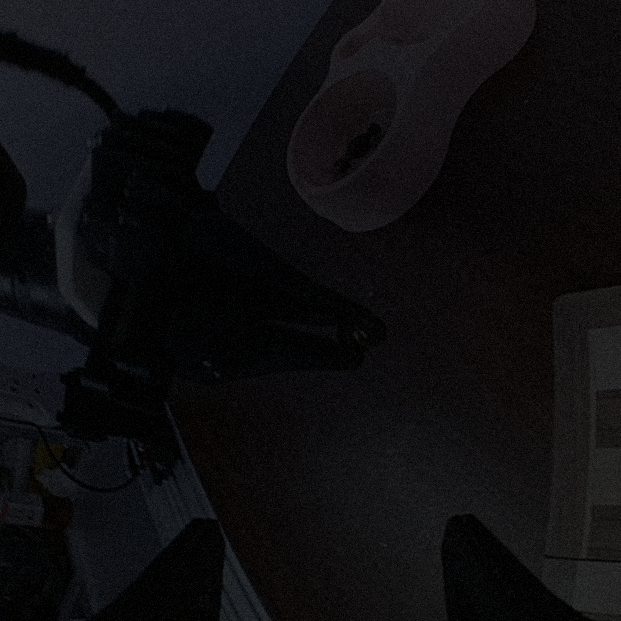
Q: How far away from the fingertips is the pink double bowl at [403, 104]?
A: 12.2in.
